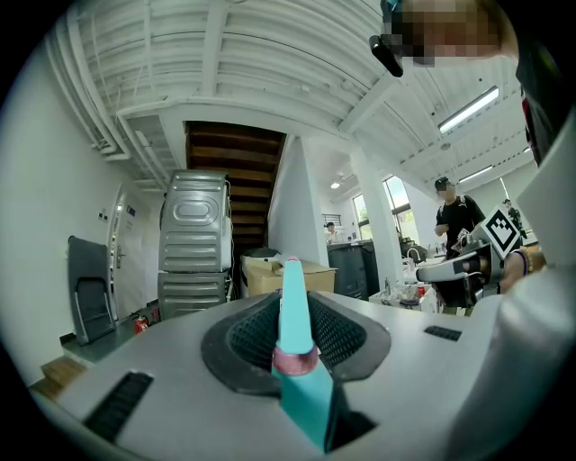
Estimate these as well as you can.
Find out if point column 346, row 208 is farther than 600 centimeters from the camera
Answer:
no
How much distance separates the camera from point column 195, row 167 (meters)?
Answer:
It's roughly 1.524 meters from the lens.
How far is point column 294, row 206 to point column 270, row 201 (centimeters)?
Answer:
approx 68.7 centimeters
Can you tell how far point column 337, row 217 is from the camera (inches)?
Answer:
Roughly 160.7 inches from the viewpoint.
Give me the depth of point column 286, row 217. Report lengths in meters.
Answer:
Around 1.933 meters.
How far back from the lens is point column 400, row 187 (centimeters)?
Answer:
About 329.8 centimeters.
